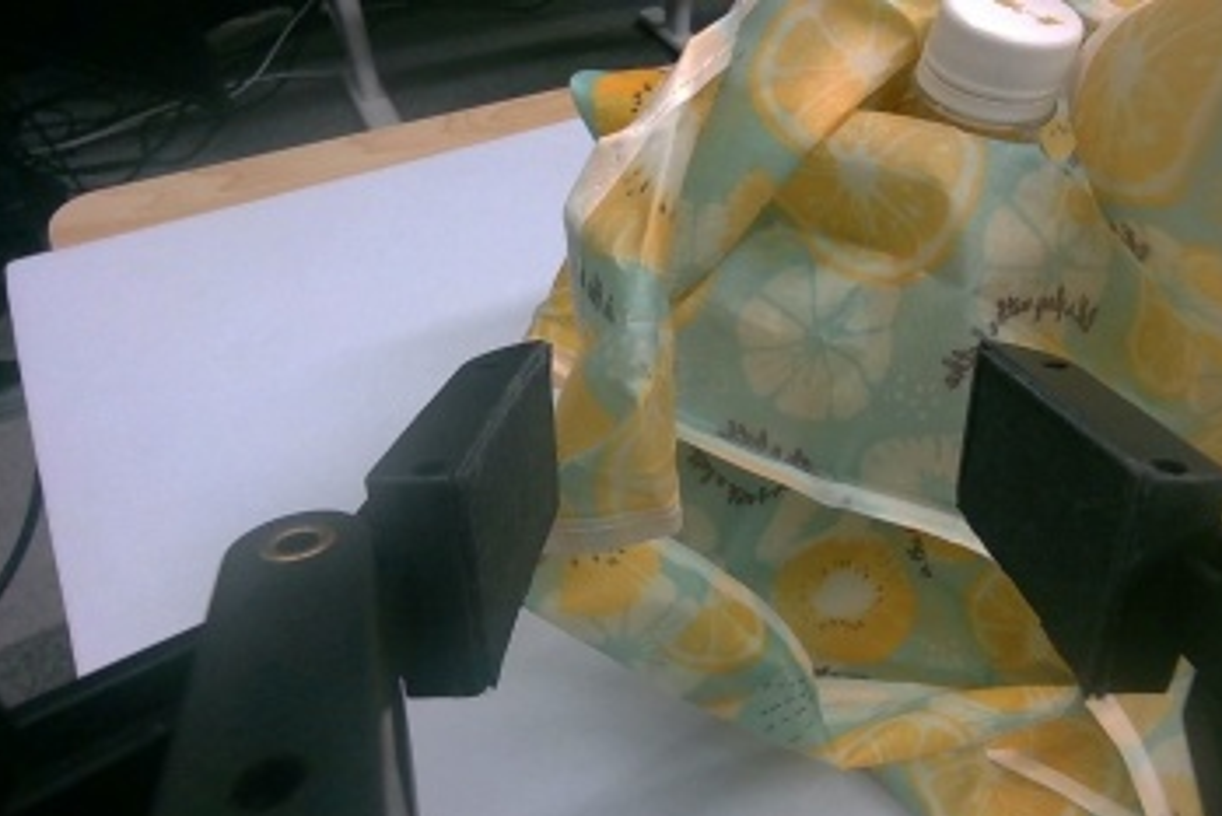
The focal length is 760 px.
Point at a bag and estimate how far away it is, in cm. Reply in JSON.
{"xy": [845, 351], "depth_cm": 16.7}
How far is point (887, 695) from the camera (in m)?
0.19
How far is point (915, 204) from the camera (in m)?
0.16
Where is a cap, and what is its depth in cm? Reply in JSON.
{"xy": [1006, 43], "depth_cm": 15.0}
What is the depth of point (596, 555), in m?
0.15
